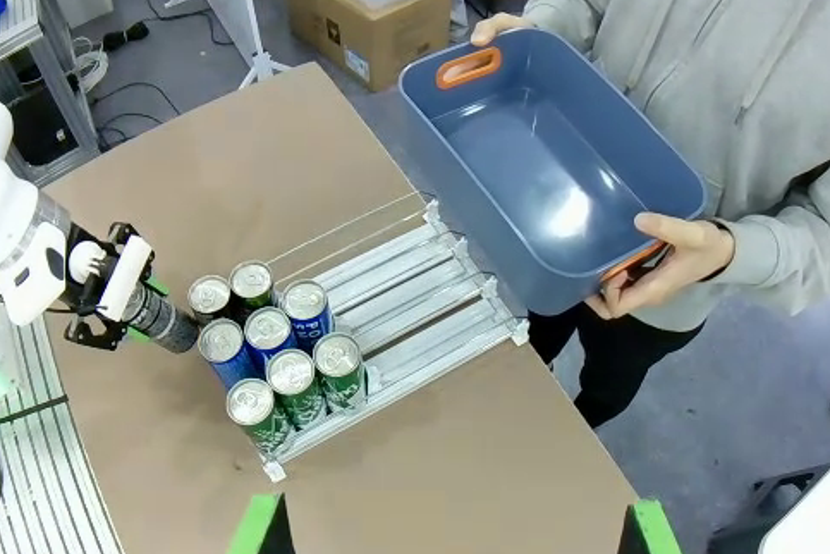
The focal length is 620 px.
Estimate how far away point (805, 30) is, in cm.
44.5
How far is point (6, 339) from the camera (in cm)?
91.5
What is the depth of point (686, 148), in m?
0.621
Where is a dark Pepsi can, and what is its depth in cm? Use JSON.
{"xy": [305, 303], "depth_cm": 67.5}
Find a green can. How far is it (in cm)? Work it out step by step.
Pixel: (291, 372)
Edge pixels: (278, 396), (315, 379)
Size in the image = √((315 − 278)² + (396 − 379)²) = 41 px
Physical size ≈ 4.4 cm
Distance from the camera = focal length × physical size / size in the image = 620 × 4.4 / 41 = 66.5 cm
